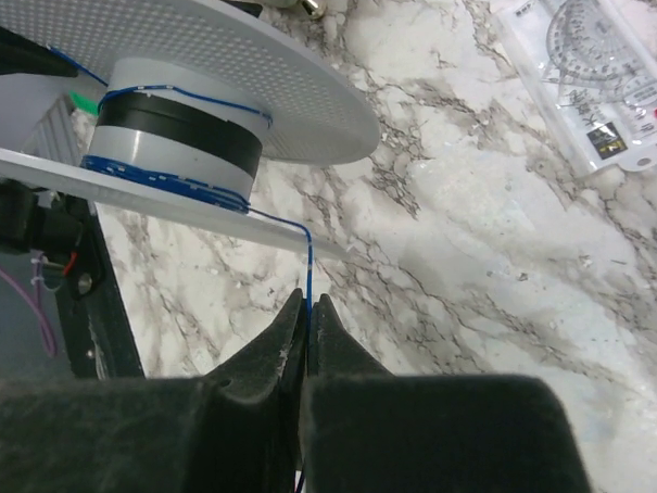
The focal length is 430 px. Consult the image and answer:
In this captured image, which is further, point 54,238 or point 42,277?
point 42,277

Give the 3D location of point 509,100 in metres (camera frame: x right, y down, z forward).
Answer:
(0.157, -0.127, 0.365)

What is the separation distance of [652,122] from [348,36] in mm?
304

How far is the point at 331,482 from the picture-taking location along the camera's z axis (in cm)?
2.8

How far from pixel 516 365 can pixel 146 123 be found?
0.986 ft

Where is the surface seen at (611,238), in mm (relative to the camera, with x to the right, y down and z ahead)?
(209, -6, 308)

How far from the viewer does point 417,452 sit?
0.029m

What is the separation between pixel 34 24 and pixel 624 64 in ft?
1.264

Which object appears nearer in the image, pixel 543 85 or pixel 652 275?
pixel 652 275

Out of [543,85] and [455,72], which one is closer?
[543,85]

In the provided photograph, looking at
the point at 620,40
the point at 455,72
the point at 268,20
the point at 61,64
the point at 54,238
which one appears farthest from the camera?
the point at 54,238

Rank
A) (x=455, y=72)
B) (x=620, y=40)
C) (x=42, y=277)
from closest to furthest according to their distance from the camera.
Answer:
(x=620, y=40) < (x=455, y=72) < (x=42, y=277)

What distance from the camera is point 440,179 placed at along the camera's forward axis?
0.383m

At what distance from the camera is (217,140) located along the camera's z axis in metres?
0.194

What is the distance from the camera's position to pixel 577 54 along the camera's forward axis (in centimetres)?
34.2

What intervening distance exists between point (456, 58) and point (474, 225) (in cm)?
16.4

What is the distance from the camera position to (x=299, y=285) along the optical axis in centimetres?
43.6

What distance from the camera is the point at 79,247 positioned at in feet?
2.076

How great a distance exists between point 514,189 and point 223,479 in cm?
35.4

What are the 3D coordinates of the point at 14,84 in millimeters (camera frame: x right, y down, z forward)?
(-531, -275, 718)

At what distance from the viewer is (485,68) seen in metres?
0.382

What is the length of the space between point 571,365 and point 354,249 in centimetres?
20.4

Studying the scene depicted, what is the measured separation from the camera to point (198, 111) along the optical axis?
0.188 meters
